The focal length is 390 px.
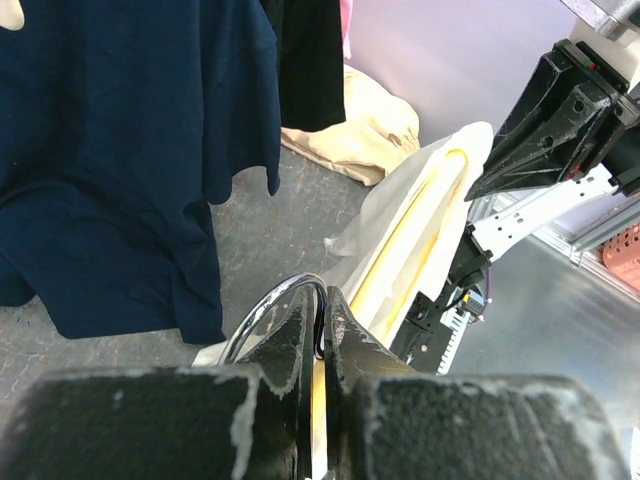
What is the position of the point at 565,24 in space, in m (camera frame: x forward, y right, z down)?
(0.630, 0.391, -0.351)

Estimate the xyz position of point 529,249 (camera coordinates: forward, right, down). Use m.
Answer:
(0.828, 0.434, 0.022)

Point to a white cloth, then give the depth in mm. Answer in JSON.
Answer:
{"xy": [400, 241], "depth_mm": 176}

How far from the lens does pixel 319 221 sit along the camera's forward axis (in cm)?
72.3

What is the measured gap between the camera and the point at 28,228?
1.660ft

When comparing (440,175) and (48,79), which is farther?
(48,79)

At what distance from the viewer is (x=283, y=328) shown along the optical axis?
0.10m

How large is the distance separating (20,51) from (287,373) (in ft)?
1.49

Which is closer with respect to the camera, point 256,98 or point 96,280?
point 256,98

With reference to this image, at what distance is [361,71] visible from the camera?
856mm

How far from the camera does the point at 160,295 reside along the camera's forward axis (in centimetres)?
56.9

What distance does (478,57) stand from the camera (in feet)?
2.38

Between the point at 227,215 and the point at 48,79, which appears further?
the point at 227,215

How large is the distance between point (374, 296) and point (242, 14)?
29.0 centimetres

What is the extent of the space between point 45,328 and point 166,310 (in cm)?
15.5

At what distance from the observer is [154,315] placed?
1.833 ft

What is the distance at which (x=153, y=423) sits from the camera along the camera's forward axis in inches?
1.21

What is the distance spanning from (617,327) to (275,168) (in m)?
0.77
